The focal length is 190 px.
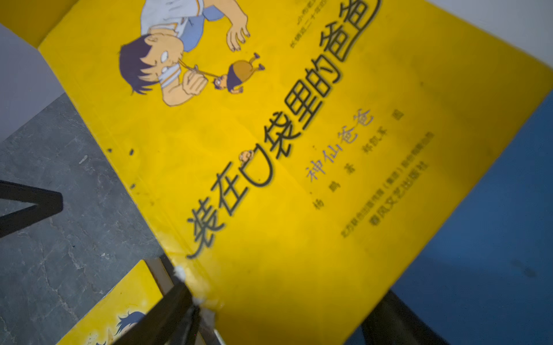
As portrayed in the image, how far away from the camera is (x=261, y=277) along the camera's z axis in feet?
0.23

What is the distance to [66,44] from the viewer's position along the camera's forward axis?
11.1 cm

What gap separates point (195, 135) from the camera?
0.09 metres

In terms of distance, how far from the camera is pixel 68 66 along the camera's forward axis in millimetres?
108

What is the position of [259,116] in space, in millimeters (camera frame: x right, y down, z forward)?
(-8, -20, 81)

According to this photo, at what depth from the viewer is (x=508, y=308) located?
89mm

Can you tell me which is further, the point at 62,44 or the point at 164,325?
the point at 62,44

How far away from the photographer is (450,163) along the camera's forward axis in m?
0.07

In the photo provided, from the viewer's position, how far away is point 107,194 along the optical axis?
0.30 m

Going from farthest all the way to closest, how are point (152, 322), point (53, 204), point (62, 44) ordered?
point (53, 204) > point (62, 44) > point (152, 322)

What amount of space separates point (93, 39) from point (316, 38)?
0.12 m

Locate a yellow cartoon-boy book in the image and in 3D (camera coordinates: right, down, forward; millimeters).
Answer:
(299, 149), at (8, -6, 76)

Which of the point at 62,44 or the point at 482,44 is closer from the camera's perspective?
the point at 482,44

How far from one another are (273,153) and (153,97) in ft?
0.22

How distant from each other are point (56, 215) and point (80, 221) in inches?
1.92

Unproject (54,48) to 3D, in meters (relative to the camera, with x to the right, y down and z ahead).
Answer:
(-0.131, -0.064, 0.113)

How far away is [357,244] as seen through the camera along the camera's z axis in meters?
0.07

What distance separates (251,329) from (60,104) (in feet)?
1.79
